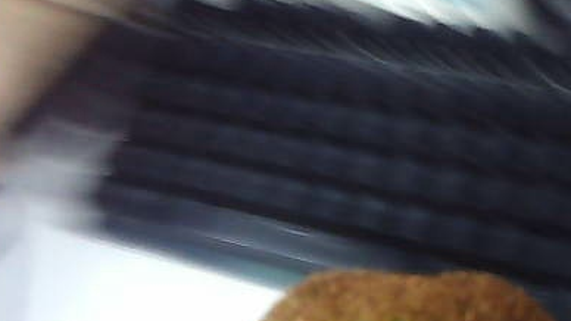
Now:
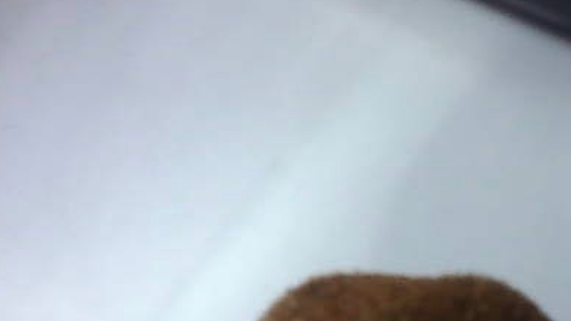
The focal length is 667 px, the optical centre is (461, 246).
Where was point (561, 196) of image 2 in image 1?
out of view
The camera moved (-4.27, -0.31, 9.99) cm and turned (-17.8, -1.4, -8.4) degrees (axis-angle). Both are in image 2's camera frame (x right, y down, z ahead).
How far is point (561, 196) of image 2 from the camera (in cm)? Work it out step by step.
Same point in image 1: out of view, so can't triangulate
Depth ≈ 18.2 cm
